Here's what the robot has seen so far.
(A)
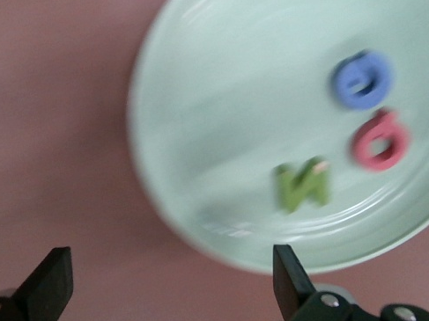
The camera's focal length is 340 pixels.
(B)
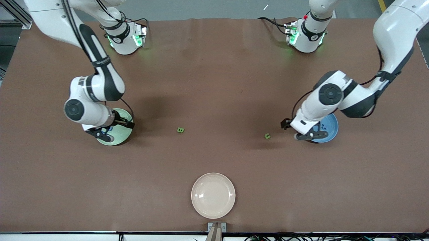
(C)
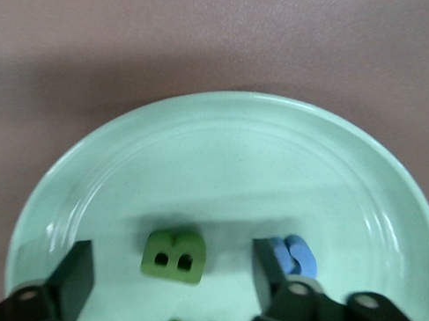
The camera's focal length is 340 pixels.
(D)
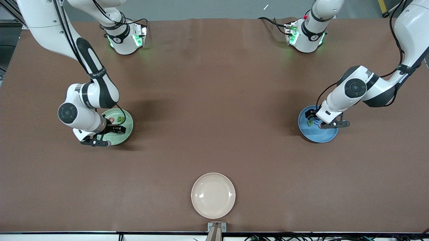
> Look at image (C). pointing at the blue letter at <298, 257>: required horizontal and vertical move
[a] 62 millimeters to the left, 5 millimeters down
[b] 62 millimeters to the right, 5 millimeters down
b
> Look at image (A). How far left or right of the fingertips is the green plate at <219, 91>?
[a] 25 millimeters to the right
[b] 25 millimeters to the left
a
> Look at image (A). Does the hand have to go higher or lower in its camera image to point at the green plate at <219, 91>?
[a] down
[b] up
b
